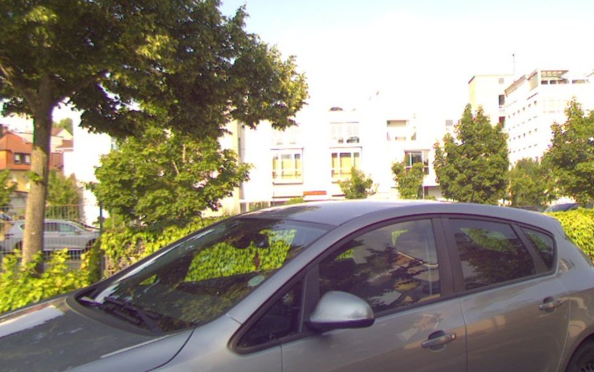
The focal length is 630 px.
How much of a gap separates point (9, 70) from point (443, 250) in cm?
686

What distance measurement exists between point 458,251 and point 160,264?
1730 mm

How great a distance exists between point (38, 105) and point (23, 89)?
1808 millimetres

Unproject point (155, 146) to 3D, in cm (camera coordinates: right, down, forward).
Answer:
(-397, -107, 1870)

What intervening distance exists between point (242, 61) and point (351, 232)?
23.5 ft

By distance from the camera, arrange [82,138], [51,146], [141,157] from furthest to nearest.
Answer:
[82,138] > [141,157] > [51,146]

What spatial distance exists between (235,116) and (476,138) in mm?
24747

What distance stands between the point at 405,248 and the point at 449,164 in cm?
3068

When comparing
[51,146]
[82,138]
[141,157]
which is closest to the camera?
[51,146]

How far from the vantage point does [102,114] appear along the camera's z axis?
8999mm

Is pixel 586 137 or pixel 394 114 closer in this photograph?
pixel 586 137

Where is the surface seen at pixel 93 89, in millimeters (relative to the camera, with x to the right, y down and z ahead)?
(-2883, -1331, 9509)

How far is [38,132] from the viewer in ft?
27.9

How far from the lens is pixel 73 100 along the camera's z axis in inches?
352

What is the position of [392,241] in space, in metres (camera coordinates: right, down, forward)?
(0.52, 0.29, 3.37)

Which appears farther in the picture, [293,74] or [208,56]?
[293,74]

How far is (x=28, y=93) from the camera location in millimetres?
8528

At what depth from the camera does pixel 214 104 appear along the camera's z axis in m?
10.2

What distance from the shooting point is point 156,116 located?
30.8 feet

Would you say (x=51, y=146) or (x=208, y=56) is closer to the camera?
(x=51, y=146)

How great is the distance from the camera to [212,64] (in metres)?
9.36

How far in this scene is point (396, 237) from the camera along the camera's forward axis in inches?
136

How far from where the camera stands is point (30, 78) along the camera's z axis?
28.8 ft
